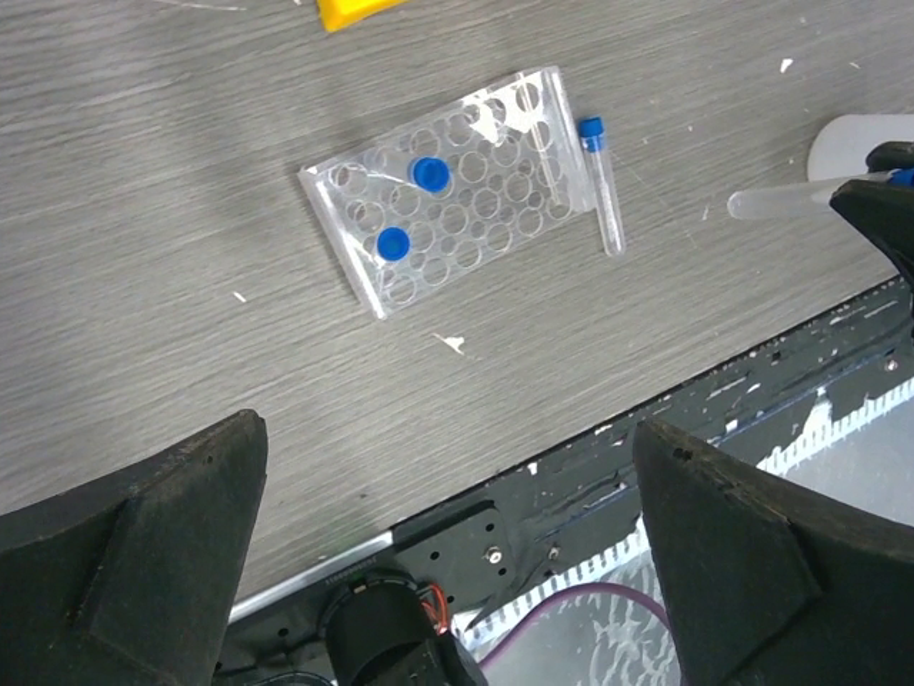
Query: do i go right to grab the white squeeze bottle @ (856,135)? (yes/no)
Result: Yes.
Query: How far ahead of your fingertips is the white squeeze bottle, counting only the way the gripper faces?
Result: Approximately 11.0 inches.
